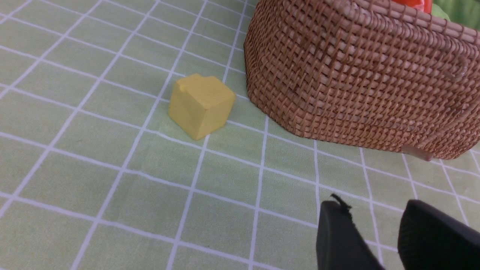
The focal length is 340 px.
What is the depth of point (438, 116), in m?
0.303
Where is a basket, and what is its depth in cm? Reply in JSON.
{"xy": [362, 66], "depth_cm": 25.6}
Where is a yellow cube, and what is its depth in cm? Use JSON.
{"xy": [202, 99], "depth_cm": 24.6}
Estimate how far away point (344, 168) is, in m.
0.301
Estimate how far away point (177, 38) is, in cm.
35.5
